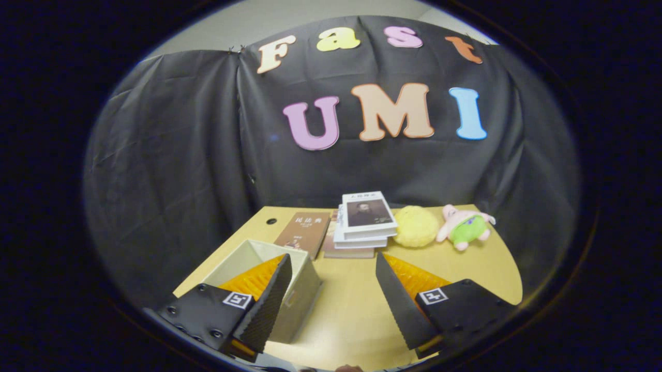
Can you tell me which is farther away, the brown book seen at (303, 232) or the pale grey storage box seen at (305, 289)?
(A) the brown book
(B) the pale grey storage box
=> (A) the brown book
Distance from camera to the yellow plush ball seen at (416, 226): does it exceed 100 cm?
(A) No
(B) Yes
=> (A) No
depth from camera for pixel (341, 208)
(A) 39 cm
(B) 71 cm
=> (B) 71 cm
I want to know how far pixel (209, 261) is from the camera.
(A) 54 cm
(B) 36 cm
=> (A) 54 cm
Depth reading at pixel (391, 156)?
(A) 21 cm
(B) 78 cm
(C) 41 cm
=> (B) 78 cm
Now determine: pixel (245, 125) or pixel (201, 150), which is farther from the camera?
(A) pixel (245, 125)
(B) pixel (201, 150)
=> (A) pixel (245, 125)
